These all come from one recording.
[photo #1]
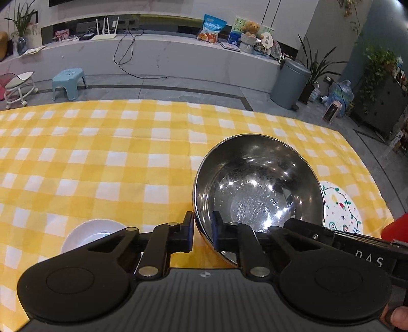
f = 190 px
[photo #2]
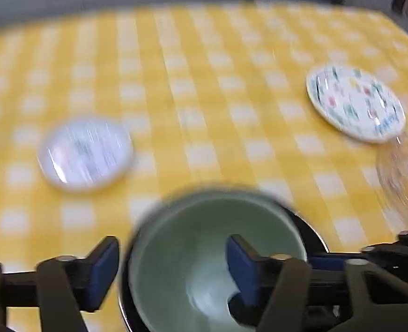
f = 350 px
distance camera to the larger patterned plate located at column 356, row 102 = 43cm
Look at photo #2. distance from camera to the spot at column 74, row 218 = 30cm
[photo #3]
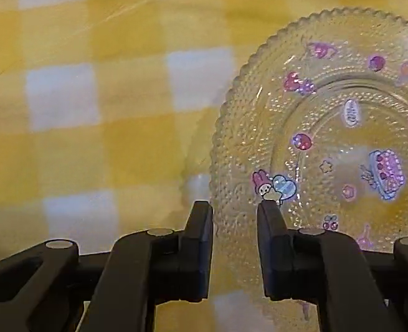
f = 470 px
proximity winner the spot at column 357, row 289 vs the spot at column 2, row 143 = the spot at column 357, row 289
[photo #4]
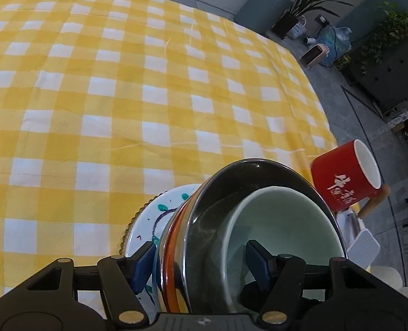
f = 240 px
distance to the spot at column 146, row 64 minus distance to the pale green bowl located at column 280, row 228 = 14cm
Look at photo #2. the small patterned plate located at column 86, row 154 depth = 35cm
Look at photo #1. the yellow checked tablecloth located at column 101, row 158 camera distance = 25cm
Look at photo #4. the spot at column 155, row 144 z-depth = 25cm
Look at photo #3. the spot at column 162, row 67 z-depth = 20cm
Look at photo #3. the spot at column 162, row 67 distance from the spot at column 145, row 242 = 11cm
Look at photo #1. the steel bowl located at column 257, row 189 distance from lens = 19cm
